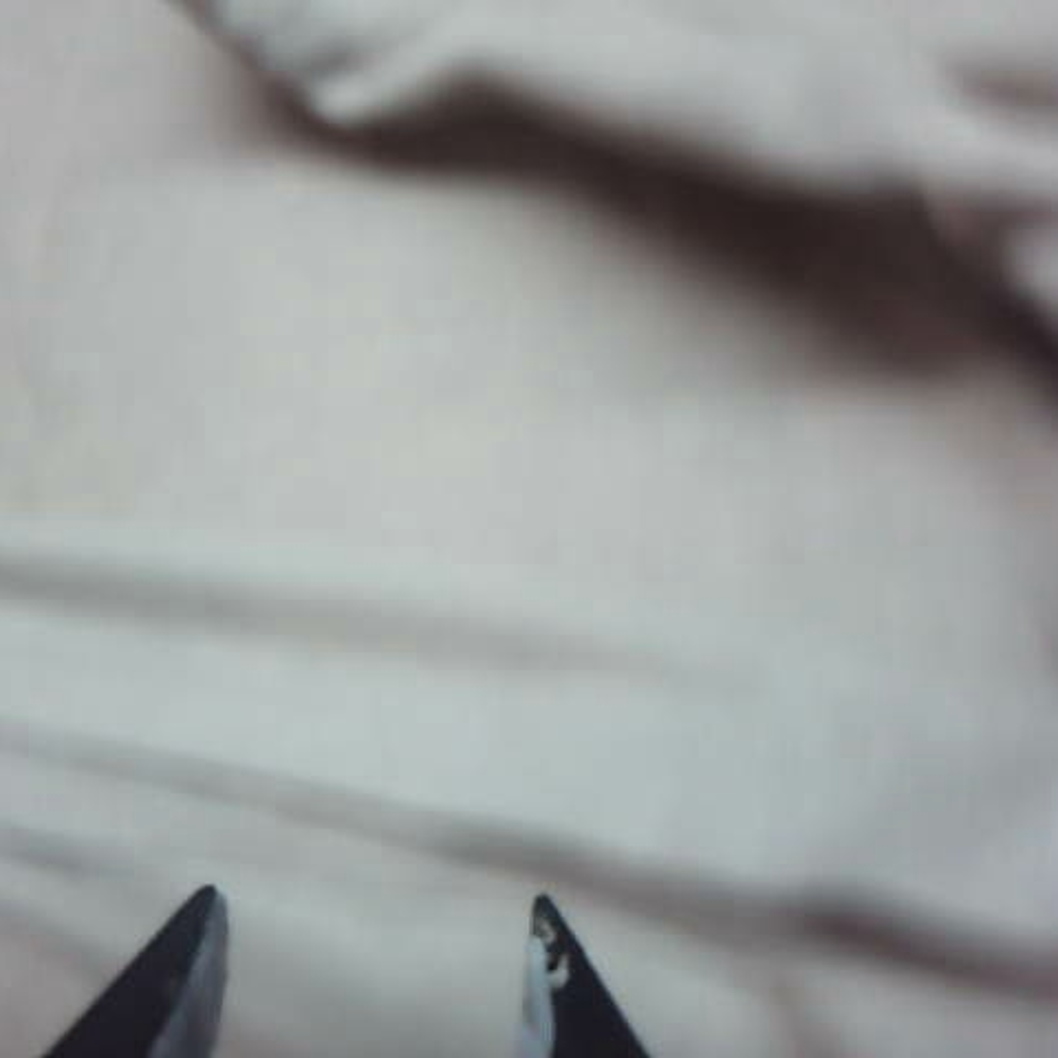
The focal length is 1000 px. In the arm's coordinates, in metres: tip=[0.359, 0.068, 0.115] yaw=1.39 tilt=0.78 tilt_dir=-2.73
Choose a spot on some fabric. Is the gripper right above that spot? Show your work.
Fabric: at (386, 538)
Spot straight below the gripper: (657, 786)
Offset right in the picture ≈ -0.053 m
Offset up in the picture ≈ 0.042 m
Picture right, in the arm's axes = (cos(yaw), sin(yaw)) = (cos(1.39), sin(1.39)) = (0.180, 0.984)
Picture up, in the arm's axes = (-sin(yaw), cos(yaw)) = (-0.984, 0.180)
Move = offset right * picture right + offset up * picture up = -0.053 * (0.180, 0.984) + 0.042 * (-0.984, 0.180) = (-0.051, -0.045) m
Goal = tip + move = (0.359, 0.068) + (-0.051, -0.045) = (0.308, 0.023) m
Distance to move = sqrt((-0.051)^2 + (-0.045)^2) = 0.068 m
Lined up (within 0.02 m)? 0.068 >= 0.02, so no
